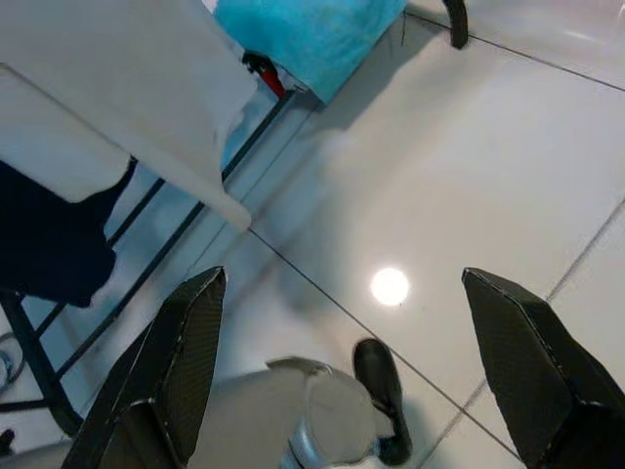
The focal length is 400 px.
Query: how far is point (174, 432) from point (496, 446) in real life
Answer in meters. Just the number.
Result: 0.614
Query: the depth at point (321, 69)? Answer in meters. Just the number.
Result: 0.701
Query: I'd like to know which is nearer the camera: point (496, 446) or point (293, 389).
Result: point (293, 389)
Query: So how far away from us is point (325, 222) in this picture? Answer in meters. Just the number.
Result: 0.771
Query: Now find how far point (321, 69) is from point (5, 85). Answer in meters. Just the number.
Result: 0.498
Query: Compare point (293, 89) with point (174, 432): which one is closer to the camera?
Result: point (174, 432)
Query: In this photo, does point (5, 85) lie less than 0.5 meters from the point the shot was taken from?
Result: Yes.
